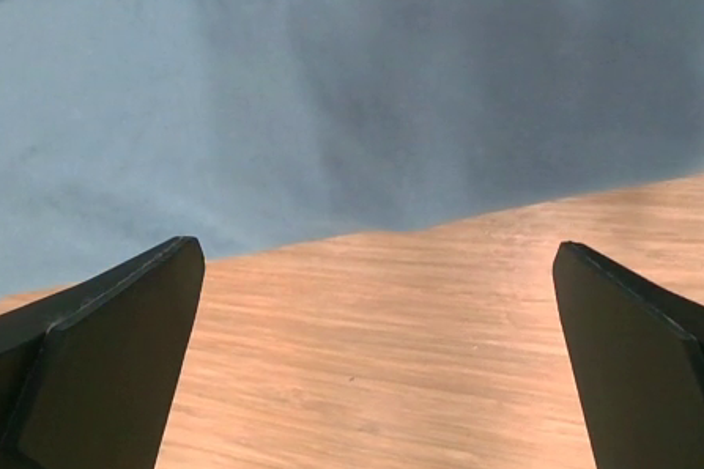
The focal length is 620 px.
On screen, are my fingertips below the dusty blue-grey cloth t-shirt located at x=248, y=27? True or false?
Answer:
true
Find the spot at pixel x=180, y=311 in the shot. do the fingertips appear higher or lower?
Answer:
higher
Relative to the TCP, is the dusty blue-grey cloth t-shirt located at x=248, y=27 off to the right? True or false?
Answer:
false
